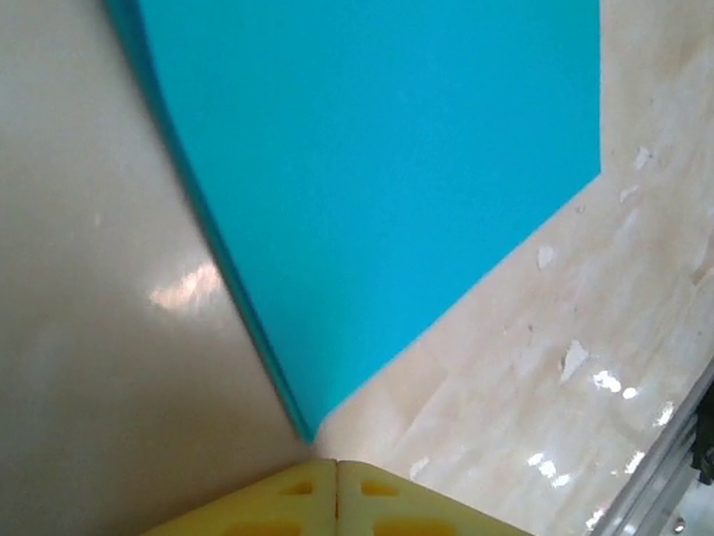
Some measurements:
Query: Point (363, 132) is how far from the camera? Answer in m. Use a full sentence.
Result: The distance between the lens and point (363, 132) is 0.081 meters.
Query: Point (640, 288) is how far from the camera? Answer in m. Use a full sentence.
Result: The distance between the lens and point (640, 288) is 0.177 meters.
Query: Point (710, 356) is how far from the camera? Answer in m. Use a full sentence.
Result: The distance between the lens and point (710, 356) is 0.264 meters.
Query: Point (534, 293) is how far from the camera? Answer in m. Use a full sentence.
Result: The distance between the lens and point (534, 293) is 0.130 meters.
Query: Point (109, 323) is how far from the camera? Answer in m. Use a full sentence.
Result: The distance between the lens and point (109, 323) is 0.062 meters.
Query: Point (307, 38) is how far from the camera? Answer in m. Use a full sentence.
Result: The distance between the lens and point (307, 38) is 0.071 meters.
